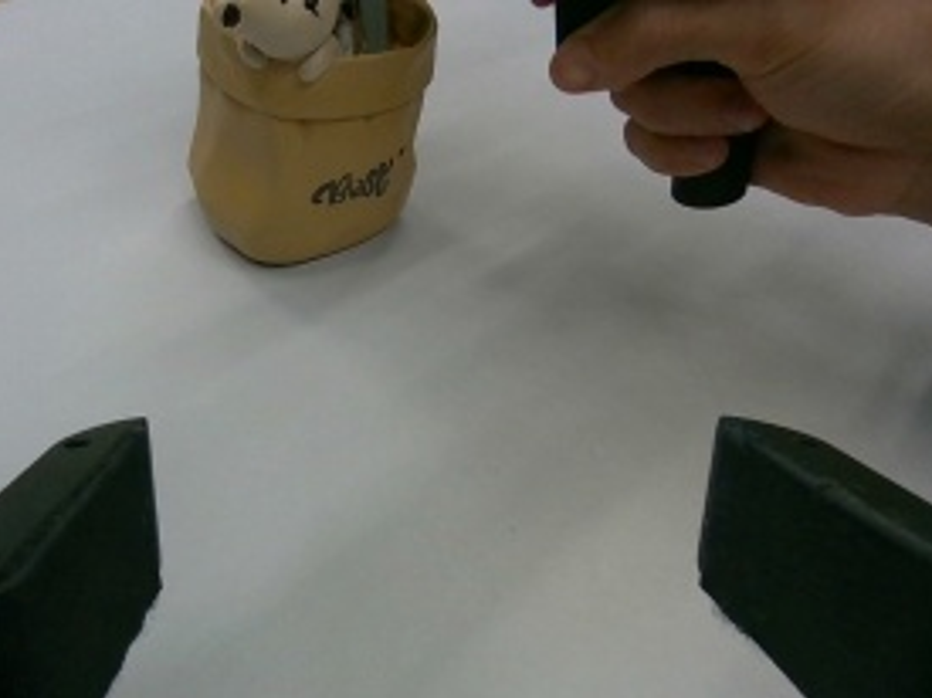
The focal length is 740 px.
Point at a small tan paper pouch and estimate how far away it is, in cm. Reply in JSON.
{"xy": [313, 144], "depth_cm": 23.1}
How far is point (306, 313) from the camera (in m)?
0.26
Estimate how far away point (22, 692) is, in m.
0.07
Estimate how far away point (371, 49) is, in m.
0.23
